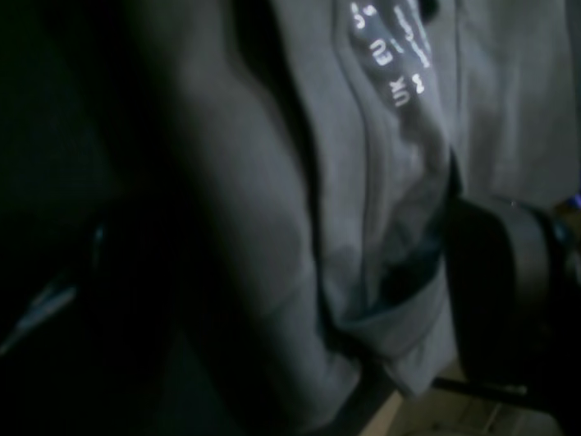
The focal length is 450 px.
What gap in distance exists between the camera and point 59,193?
0.294 feet

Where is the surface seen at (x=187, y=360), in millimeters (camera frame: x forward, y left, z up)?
(114, 26, -37)

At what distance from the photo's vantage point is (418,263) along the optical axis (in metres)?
0.152

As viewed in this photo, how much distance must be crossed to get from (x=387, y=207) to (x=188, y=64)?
0.075 meters

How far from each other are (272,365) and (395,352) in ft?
0.146

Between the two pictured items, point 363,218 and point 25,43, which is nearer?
point 25,43

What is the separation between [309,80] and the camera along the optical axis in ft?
0.387

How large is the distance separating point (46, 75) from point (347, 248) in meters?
0.085

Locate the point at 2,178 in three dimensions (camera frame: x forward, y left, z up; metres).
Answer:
(0.084, 0.051, 0.007)

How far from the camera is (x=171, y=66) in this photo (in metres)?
0.098

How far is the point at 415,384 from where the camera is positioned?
0.152 m

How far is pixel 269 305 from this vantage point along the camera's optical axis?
11.6 centimetres

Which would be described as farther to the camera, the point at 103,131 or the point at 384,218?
the point at 384,218

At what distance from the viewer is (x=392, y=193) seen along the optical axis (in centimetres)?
14.4

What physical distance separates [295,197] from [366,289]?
0.042 metres

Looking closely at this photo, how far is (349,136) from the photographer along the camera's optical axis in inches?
5.06

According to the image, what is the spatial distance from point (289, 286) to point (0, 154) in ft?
0.226

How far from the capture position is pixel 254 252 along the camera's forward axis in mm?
112

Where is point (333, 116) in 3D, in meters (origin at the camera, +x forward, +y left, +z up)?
(0.124, -0.012, 0.028)

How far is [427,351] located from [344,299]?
0.149ft
